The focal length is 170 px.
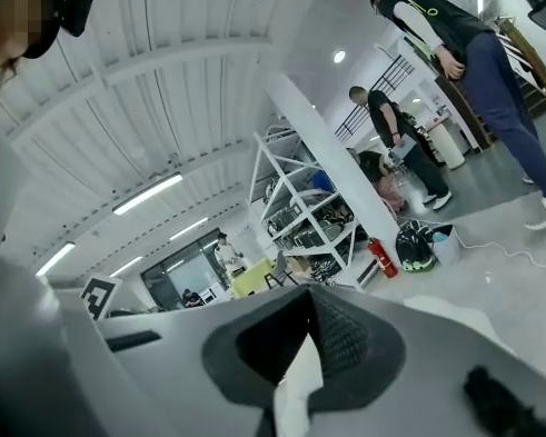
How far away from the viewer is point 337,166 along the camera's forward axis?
1.572 m

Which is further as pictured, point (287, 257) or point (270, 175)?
point (287, 257)

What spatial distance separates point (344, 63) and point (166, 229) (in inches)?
352.51

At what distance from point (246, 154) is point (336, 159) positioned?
103.18 inches

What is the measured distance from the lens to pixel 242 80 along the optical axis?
189.8 cm

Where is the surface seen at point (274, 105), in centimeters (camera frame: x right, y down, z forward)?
(-4.6, -176.5, 232.2)

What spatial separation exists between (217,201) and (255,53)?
4.201 metres

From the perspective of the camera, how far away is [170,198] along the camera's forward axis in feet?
12.447

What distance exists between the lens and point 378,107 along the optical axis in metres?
1.225

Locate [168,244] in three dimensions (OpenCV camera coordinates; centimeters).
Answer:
(-390.2, 97.9, 604.1)

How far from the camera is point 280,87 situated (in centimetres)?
174.5

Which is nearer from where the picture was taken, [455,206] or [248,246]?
[455,206]

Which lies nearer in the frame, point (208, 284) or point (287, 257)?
point (287, 257)

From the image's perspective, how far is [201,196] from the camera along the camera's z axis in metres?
4.612

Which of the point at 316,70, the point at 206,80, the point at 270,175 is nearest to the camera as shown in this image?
the point at 206,80

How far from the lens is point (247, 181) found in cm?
487.8

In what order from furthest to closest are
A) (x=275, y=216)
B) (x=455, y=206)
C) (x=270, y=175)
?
1. (x=275, y=216)
2. (x=270, y=175)
3. (x=455, y=206)

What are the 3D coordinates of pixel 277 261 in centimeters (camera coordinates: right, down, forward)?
(5.8, 66.0, 255.6)

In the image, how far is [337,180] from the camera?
5.415 feet

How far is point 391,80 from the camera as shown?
4.122m

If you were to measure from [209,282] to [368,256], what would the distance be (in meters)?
5.749

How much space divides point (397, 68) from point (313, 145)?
21.218 feet

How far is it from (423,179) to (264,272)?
2993 millimetres
